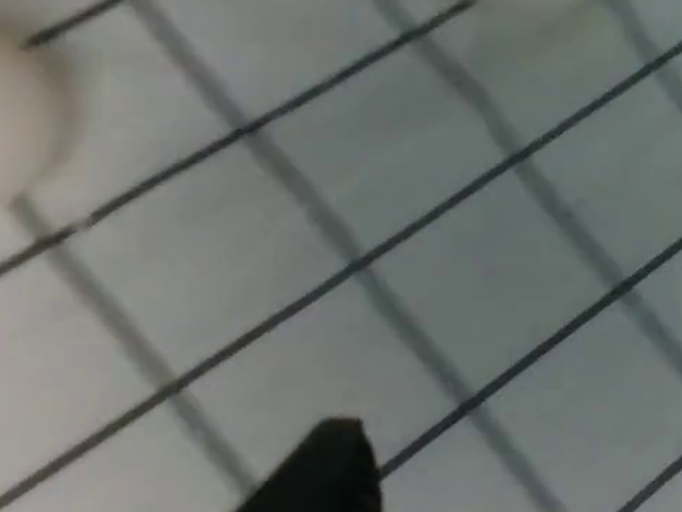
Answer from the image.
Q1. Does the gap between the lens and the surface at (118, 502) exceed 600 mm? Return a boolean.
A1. false

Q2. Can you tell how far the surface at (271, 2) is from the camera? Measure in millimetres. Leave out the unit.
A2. 292

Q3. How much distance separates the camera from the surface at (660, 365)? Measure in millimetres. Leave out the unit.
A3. 287

